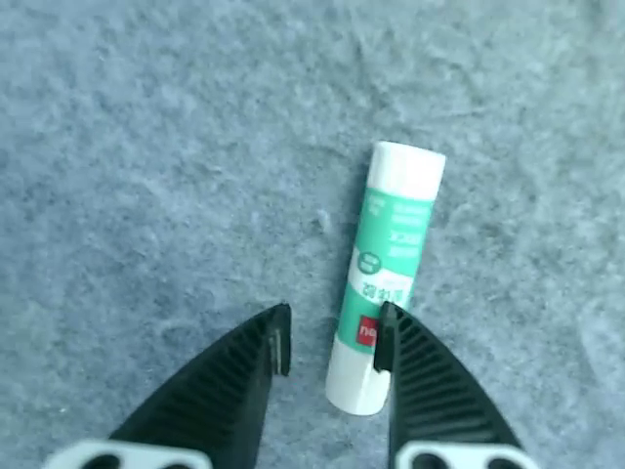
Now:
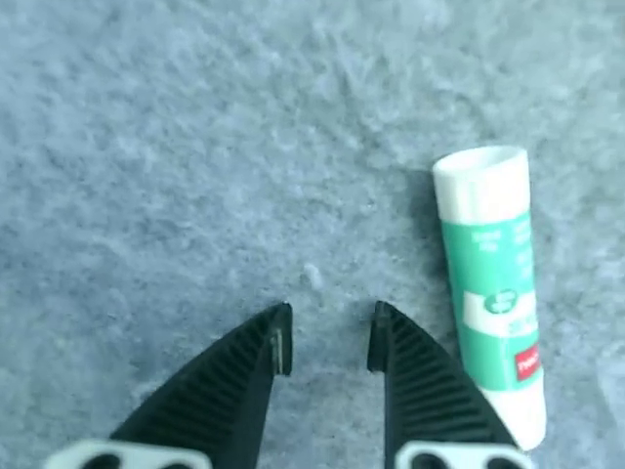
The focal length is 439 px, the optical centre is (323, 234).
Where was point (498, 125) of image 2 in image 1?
[485, 92]
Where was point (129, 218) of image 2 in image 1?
[167, 161]
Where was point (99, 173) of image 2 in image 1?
[143, 118]
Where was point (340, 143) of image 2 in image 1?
[352, 102]
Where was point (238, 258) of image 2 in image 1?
[260, 203]
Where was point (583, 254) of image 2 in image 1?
[561, 213]
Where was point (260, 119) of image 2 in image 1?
[285, 77]
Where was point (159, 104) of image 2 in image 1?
[200, 59]
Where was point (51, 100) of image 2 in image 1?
[108, 51]
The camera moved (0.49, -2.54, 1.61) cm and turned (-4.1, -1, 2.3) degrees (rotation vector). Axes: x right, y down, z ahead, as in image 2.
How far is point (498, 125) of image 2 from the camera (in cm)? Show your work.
Match in image 1: (485, 92)
Lens distortion: small
Without the rotation = (485, 92) rotated by (4.1, 1, -2.3) degrees = (492, 48)
Disparity in y = 48 − 125 = -77 px
Pixels from centre = 48 − 234 = -186 px
Depth = (focal length × move down − pixels from centre × move ahead) / disparity = (439 × (-2.54) − (-186) × 1.61) / (-77) = (-1115.06 − (-299.46)) / (-77) = -815.6 / (-77) = 10.6 cm
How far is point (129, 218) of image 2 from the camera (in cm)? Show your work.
Match in image 1: (167, 161)
Lens distortion: small
Without the rotation = (167, 161) rotated by (4.1, 1, -2.3) degrees = (170, 135)
Disparity in y = 135 − 218 = -83 px
Pixels from centre = 135 − 234 = -99 px
Depth = (focal length × move down − pixels from centre × move ahead) / disparity = (439 × (-2.54) − (-99) × 1.61) / (-83) = (-1115.06 − (-159.39)) / (-83) = -955.67 / (-83) = 11.5 cm
